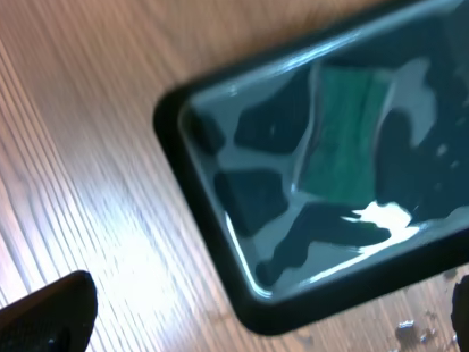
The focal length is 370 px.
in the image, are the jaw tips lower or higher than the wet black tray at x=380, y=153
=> The jaw tips are lower in the image.
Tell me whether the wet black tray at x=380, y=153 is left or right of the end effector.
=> I'd say right.
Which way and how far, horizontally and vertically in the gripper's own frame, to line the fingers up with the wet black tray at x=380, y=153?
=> It's 8.0 centimetres right and 4.5 centimetres down.
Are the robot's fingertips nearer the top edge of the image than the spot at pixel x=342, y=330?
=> Yes.
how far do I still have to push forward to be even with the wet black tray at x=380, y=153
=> Roughly 18.1 centimetres ahead of the tips.
